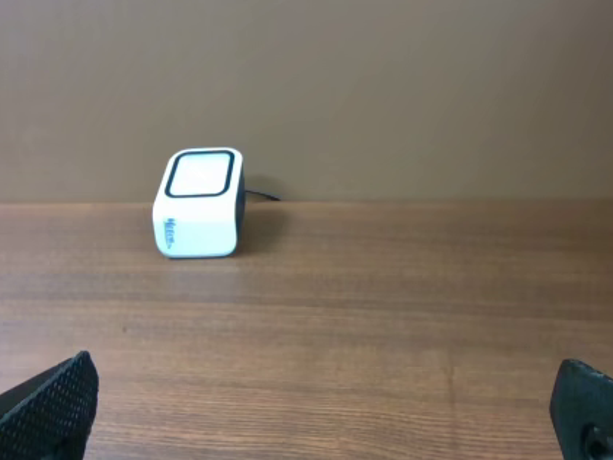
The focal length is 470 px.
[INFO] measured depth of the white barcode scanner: 0.502 meters
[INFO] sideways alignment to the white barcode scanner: 0.136 meters to the left
